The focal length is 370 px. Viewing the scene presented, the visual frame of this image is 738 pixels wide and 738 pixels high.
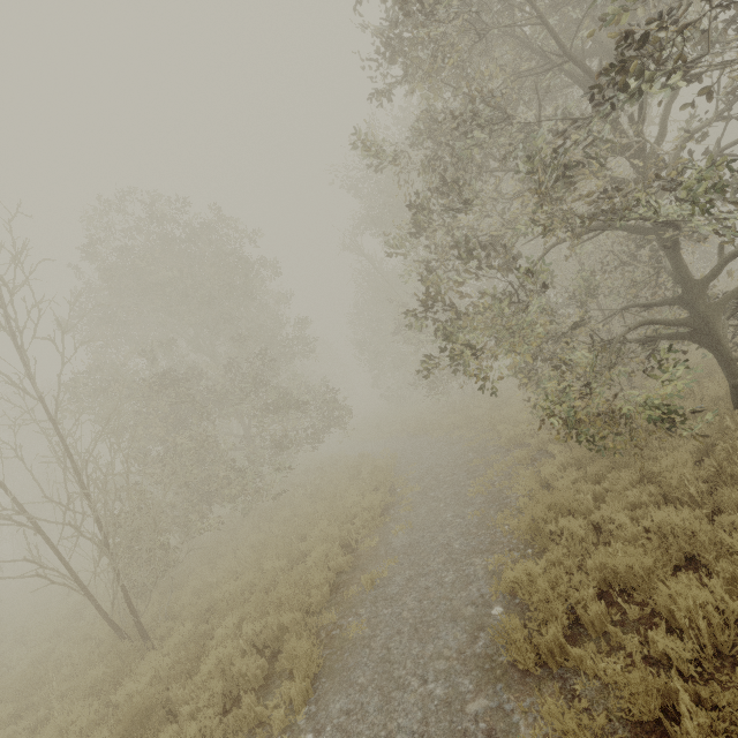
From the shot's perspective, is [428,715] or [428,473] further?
[428,473]

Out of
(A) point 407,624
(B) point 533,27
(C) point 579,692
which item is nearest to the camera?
(C) point 579,692

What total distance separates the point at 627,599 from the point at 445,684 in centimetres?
253

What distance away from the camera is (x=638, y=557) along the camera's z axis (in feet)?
15.2

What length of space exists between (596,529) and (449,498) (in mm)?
4182

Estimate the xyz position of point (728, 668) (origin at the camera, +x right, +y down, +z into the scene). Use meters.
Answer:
(3.40, 2.83, 3.49)

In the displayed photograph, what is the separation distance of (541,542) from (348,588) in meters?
3.89

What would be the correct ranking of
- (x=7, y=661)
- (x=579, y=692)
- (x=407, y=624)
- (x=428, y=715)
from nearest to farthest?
(x=579, y=692) → (x=428, y=715) → (x=407, y=624) → (x=7, y=661)

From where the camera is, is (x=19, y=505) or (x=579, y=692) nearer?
(x=579, y=692)

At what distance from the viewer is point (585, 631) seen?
14.6ft

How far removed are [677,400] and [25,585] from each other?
29.2 m

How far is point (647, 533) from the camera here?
5.68 meters

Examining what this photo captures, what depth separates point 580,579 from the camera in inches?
193

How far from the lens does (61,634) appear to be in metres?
10.6

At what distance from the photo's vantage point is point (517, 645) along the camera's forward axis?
167 inches

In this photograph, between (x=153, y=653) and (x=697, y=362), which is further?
(x=697, y=362)

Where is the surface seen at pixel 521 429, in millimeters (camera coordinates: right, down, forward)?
(5279, 2092, 12750)

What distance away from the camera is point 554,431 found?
1102 cm

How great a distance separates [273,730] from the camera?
4.75 meters

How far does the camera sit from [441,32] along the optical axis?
5449 mm

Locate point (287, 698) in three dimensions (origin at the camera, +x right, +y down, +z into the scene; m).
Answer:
(-1.15, 4.67, 5.23)

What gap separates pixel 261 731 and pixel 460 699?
2.68 m
